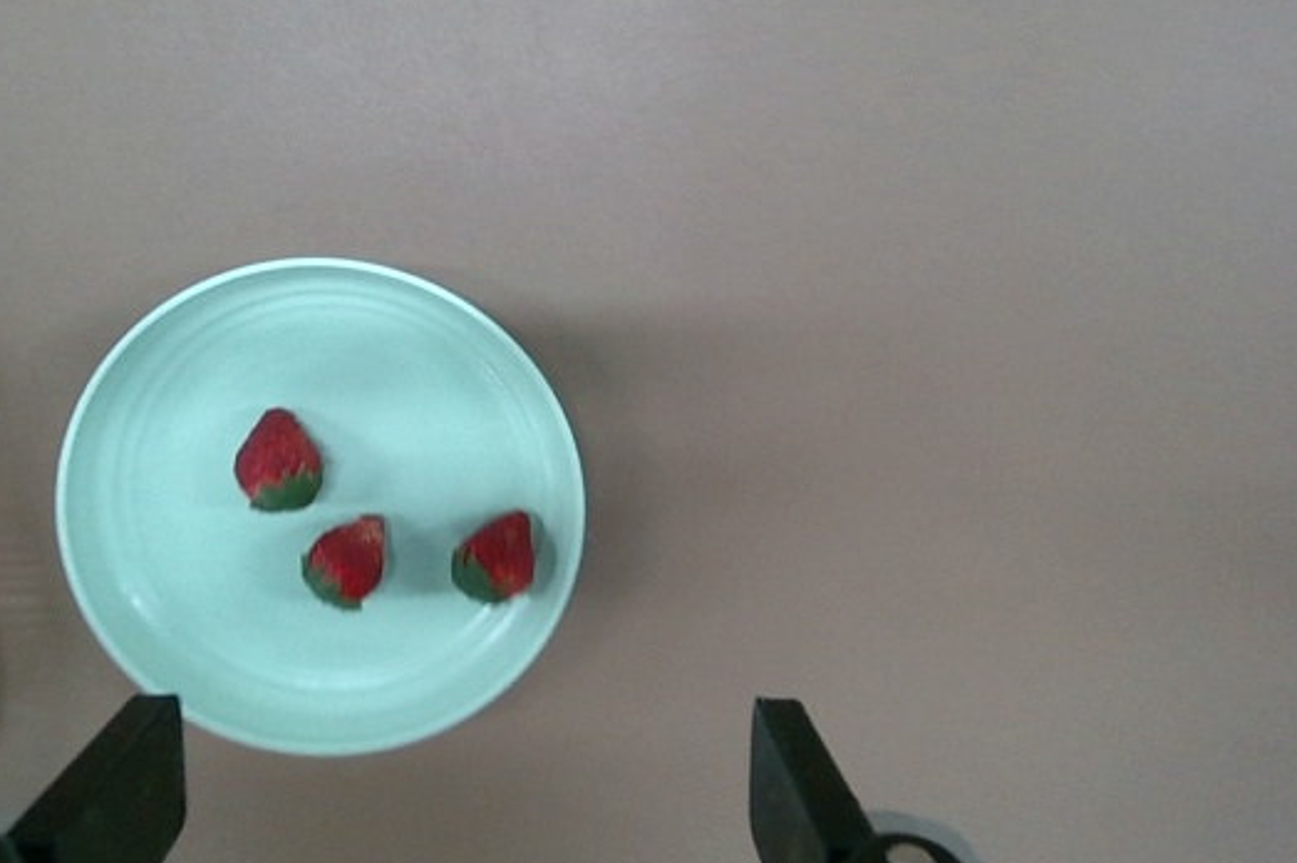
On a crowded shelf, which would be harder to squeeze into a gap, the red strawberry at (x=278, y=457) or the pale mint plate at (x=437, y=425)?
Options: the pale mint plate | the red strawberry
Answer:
the pale mint plate
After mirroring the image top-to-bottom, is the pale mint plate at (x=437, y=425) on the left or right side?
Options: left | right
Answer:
left
